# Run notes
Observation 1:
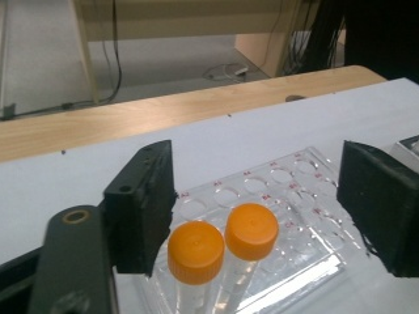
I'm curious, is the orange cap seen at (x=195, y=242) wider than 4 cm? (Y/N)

N

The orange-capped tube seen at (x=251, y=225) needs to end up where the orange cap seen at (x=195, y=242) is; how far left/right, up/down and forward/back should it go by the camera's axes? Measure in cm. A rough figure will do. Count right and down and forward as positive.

-2, 0, -1

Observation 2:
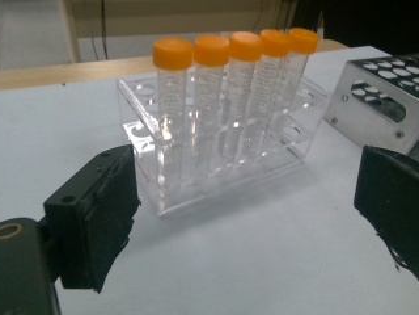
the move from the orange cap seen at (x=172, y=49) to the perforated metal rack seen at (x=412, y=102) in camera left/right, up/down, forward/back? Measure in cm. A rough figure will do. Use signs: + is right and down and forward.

20, 1, 11

